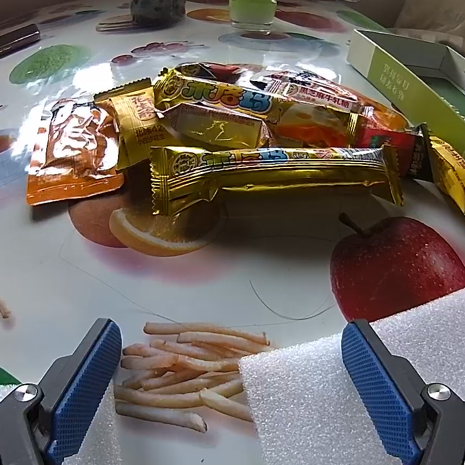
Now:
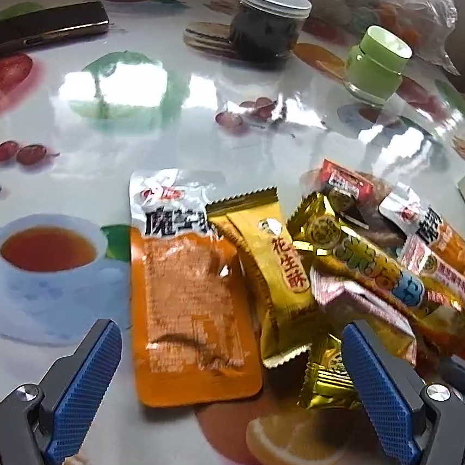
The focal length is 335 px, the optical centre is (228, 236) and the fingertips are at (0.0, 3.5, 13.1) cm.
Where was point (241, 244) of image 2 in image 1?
[111, 107]
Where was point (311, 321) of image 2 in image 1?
[159, 138]
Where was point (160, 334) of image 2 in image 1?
[48, 162]
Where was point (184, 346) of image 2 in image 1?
[63, 166]
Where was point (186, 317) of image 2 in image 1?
[67, 149]
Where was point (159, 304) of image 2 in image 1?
[50, 149]
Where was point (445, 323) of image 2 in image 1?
[307, 116]
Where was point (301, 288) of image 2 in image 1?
[149, 117]
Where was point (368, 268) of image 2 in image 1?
[211, 94]
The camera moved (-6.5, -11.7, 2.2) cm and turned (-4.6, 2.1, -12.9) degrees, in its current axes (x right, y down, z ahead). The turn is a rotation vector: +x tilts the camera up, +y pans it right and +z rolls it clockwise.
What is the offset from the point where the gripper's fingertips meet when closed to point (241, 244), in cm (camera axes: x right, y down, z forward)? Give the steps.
Match in image 1: (111, 107)
Lens distortion: too large to triangulate
Depth ~ 15.2 cm
Right of the camera = (x - centre x) * depth / focal length = (241 - 228) * 15.2 / 335 = 0.6 cm
Down from the camera = (y - centre y) * depth / focal length = (244 - 236) * 15.2 / 335 = 0.4 cm
From the fingertips = (right, down, depth) - fingertips = (0.6, 0.4, 15.2) - (0.0, 3.5, 13.1) = (0.6, -3.1, 2.1) cm
Is that point where the fingertips would close? no
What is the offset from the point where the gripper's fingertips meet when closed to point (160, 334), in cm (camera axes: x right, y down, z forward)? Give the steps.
Match in image 1: (48, 162)
Lens distortion: too large to triangulate
Depth ~ 13.4 cm
Right of the camera ~ -2.8 cm
Down from the camera ~ 4.1 cm
From the fingertips = (right, down, depth) - fingertips = (-2.8, 4.1, 13.4) - (0.0, 3.5, 13.1) = (-2.8, 0.6, 0.3) cm
Is that point where the fingertips would close? maybe
